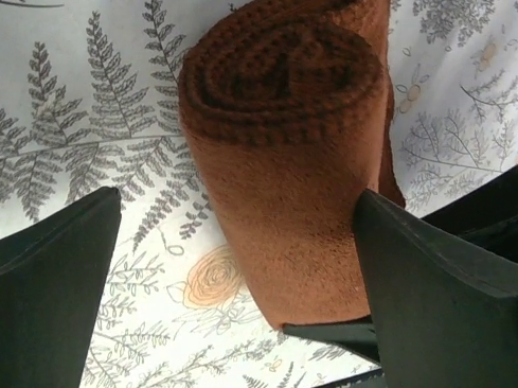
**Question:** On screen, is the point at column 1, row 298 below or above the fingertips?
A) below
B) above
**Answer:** A) below

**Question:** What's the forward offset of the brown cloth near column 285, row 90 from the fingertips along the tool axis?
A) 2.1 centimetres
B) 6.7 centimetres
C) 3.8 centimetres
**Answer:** A) 2.1 centimetres

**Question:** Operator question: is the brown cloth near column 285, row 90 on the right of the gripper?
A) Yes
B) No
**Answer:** A) Yes

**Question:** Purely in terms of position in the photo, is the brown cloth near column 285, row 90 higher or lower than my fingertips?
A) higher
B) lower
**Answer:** A) higher

